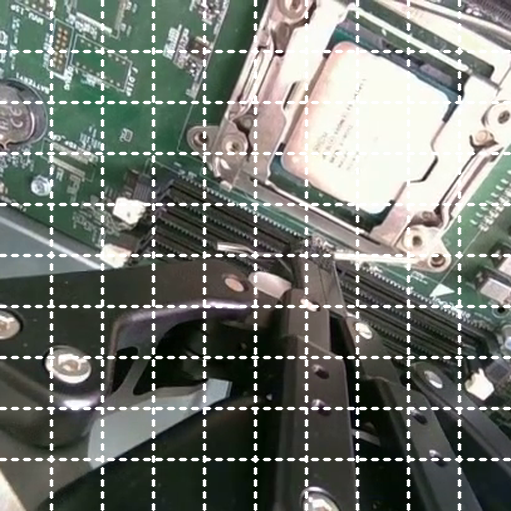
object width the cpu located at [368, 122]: 0.044 m
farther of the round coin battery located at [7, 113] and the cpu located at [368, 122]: The round coin battery
